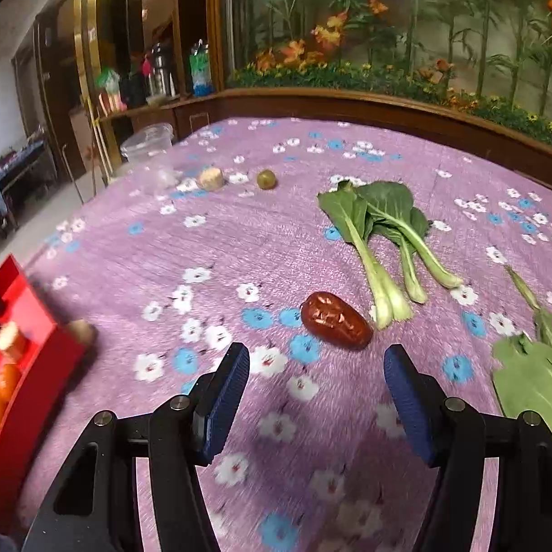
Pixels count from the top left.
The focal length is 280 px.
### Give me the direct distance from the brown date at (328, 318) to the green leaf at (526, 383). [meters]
0.150 m

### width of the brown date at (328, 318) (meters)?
0.027 m

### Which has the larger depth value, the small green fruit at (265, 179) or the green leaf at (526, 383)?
the small green fruit

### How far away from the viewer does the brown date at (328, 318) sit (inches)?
6.7 in

